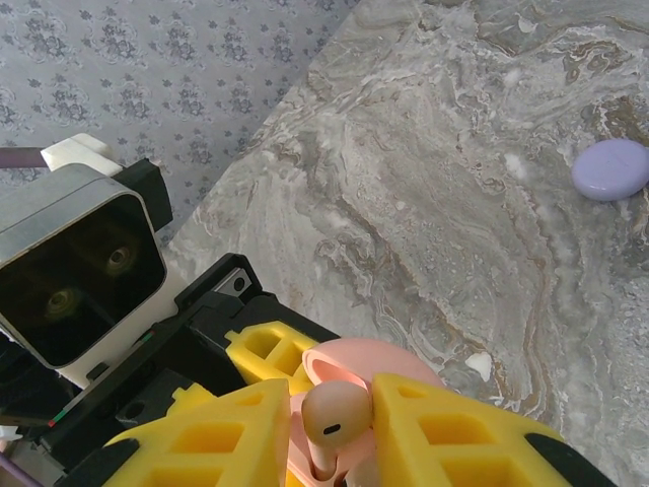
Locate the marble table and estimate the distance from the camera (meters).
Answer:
(456, 233), 0.361 meters

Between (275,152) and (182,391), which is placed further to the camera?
(275,152)

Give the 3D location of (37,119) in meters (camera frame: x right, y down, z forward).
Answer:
(-0.407, -0.176, 0.553)

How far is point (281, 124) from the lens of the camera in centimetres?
63.5

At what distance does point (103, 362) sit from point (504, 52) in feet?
1.520

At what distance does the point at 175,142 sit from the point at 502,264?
560 millimetres

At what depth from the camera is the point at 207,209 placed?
2.157 feet

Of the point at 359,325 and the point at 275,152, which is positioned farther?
the point at 275,152

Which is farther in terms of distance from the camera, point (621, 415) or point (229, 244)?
point (229, 244)

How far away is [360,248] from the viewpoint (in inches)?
16.64

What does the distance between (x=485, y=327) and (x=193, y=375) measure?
0.243m

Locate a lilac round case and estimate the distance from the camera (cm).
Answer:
(608, 168), 28.7 cm

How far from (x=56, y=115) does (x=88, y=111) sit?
0.042m

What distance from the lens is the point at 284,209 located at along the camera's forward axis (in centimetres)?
53.2

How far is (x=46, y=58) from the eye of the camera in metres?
0.528

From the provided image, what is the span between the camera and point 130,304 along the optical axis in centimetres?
12.2

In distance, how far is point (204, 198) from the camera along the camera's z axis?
68.0 centimetres

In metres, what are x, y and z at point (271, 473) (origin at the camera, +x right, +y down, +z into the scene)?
(-0.010, 0.041, 0.070)

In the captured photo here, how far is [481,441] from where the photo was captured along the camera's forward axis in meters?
0.066
